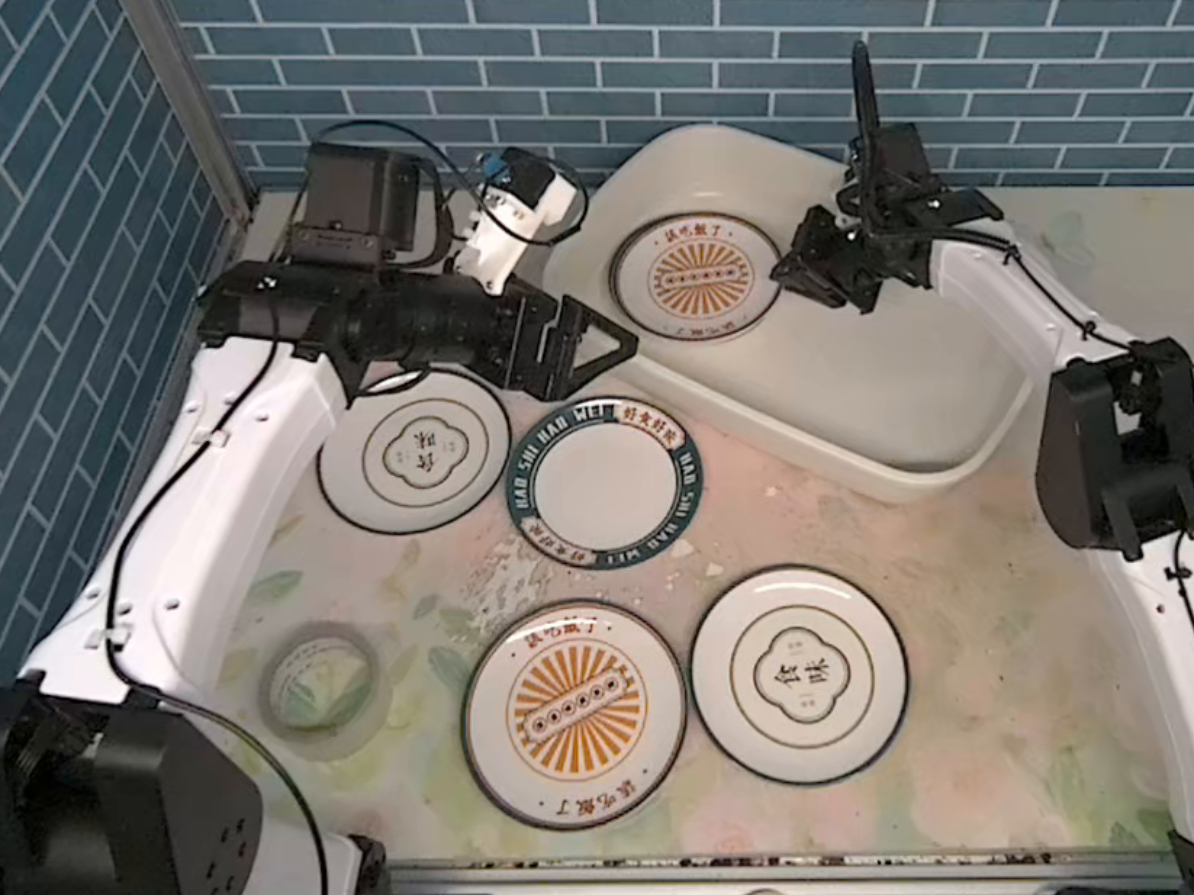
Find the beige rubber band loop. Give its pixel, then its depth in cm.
(762, 892), 80.0 cm
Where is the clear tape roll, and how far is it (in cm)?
(322, 688), 87.7 cm
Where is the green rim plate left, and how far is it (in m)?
(598, 482), 0.995 m
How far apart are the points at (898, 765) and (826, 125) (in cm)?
66.1
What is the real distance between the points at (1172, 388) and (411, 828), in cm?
64.1
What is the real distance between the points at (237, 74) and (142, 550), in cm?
80.7
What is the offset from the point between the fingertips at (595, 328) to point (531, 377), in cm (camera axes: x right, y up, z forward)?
-3.2, -2.8, -8.5
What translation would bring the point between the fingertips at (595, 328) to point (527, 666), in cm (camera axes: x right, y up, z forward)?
-6.8, -28.2, 11.2
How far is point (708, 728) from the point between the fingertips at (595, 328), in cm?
33.4
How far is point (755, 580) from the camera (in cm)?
91.4
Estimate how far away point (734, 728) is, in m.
0.852
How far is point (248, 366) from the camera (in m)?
0.518
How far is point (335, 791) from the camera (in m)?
0.826
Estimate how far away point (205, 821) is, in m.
0.433
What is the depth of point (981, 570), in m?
0.945
